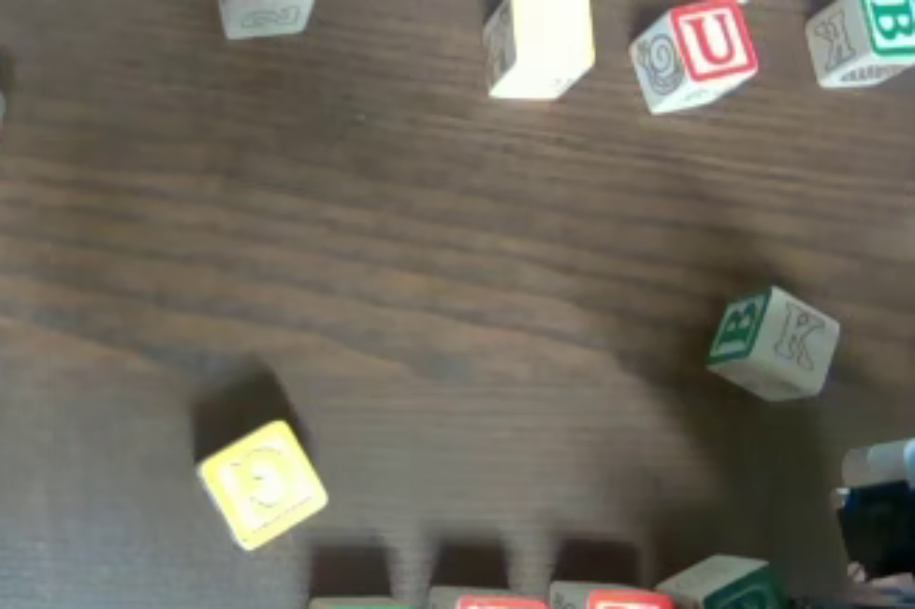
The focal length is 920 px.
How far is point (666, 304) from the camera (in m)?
0.348
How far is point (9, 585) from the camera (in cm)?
28.8
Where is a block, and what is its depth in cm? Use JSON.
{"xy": [259, 478], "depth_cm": 27.9}
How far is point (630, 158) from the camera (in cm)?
35.5
